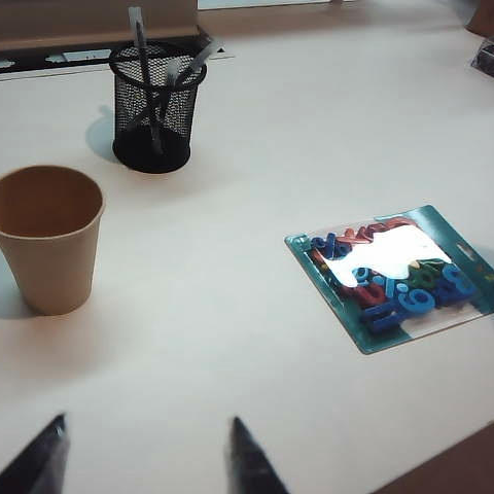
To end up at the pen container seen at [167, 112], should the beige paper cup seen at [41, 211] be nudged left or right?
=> right
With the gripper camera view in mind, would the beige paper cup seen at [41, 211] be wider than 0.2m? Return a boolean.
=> false
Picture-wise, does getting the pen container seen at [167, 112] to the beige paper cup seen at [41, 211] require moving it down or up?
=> down
